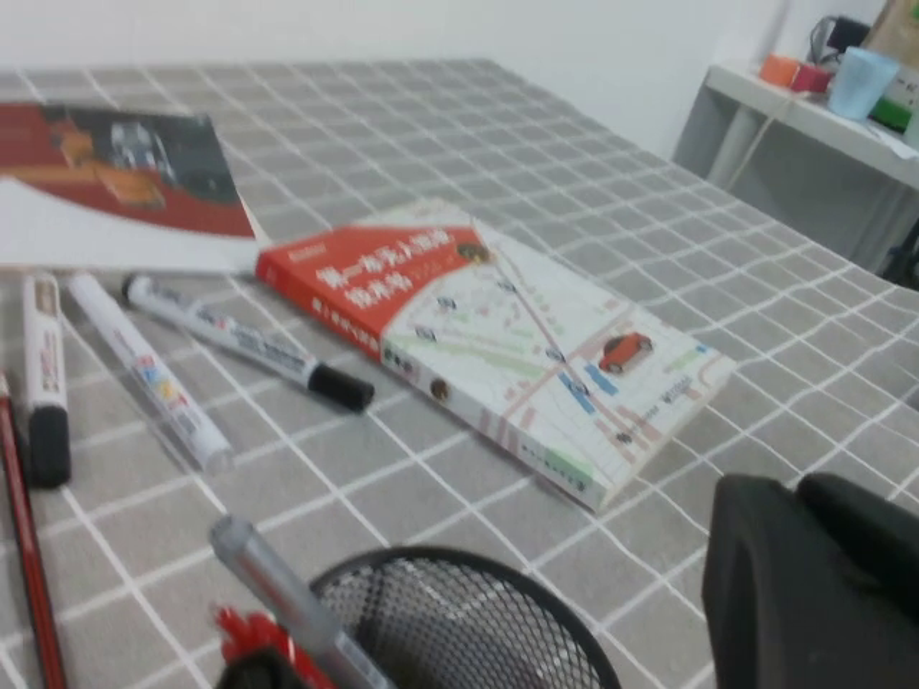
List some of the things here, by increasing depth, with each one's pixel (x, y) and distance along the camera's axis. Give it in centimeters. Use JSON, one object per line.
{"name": "dark red pencil", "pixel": [48, 646], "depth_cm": 29.5}
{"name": "black mesh pen holder", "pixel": [430, 617], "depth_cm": 32.7}
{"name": "whiteboard marker", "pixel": [49, 464], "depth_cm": 35.1}
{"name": "white marker", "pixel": [206, 442], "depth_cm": 37.7}
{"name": "white marker", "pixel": [164, 303], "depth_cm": 45.8}
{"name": "printed paper booklet", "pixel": [576, 381], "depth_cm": 48.9}
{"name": "red plastic object", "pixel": [618, 352], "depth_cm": 52.5}
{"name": "printed paper booklet", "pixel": [101, 188], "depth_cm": 55.8}
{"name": "light blue cup", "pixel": [863, 76], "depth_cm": 120.2}
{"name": "red plastic object", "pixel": [809, 78], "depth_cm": 136.0}

